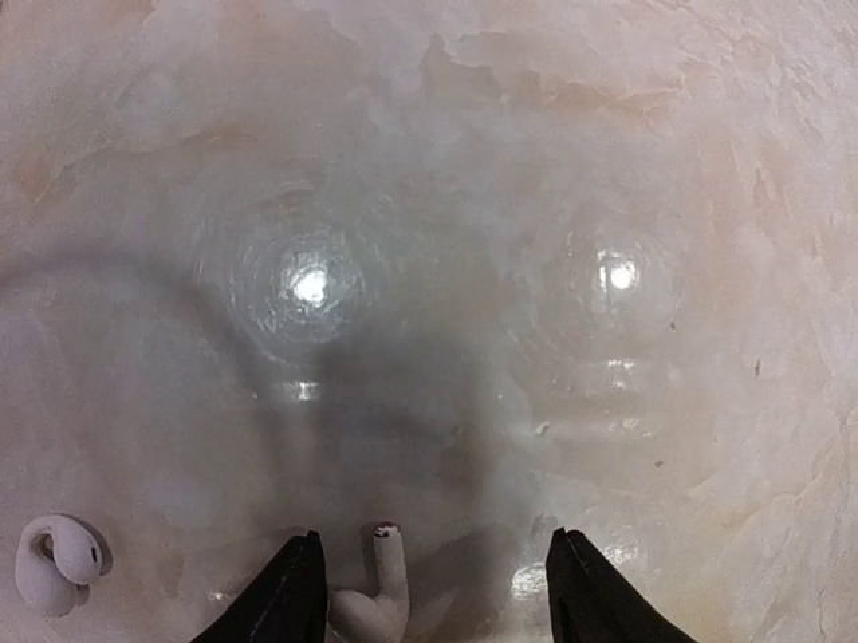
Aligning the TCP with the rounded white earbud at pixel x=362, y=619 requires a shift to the left.
